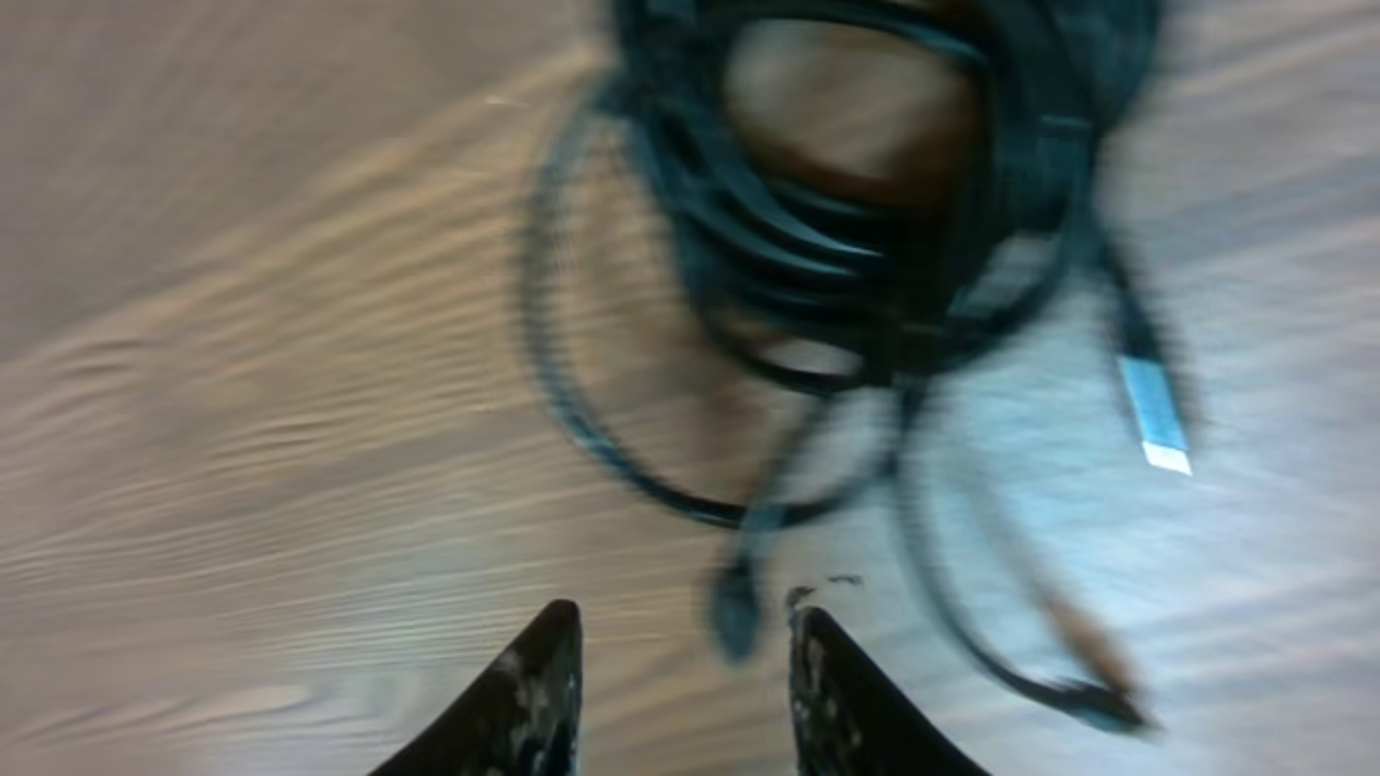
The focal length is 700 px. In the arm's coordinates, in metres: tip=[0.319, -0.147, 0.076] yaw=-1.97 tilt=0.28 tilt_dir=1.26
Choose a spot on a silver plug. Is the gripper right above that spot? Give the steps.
Silver plug: pixel (1154, 410)
Going straight down, the gripper lands at: (784, 378)
Gap right in the picture ≈ 0.079 m
Gap up in the picture ≈ 0.004 m
Picture right, in the arm's axes = (cos(yaw), sin(yaw)) = (cos(-1.97), sin(-1.97)) = (-0.389, -0.921)
Picture up, in the arm's axes = (-sin(yaw), cos(yaw)) = (0.921, -0.389)
Move = gap right * picture right + gap up * picture up = 0.079 * (-0.389, -0.921) + 0.004 * (0.921, -0.389) = (-0.027, -0.074) m
Target = tip + move = (0.319, -0.147) + (-0.027, -0.074) = (0.292, -0.221) m
Length of the move = sqrt((-0.027)^2 + (-0.074)^2) = 0.079 m
Lined up (within 0.02 m)? 0.079 >= 0.02, so no
